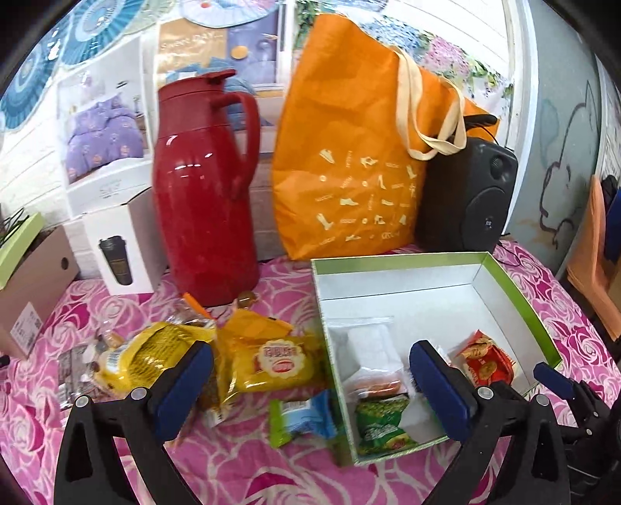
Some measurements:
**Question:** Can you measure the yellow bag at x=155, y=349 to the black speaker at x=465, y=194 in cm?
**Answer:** 39.4

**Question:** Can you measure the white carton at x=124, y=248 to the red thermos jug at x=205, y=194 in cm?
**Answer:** 16.0

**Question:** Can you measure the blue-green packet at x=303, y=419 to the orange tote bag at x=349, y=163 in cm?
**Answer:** 28.9

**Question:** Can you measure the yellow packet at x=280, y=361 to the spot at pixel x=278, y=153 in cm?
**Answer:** 20.9

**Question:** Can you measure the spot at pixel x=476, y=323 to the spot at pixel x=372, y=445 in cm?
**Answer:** 23.9

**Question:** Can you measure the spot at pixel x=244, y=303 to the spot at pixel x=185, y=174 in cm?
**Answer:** 17.3

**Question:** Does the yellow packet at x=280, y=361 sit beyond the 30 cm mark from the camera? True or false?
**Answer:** false

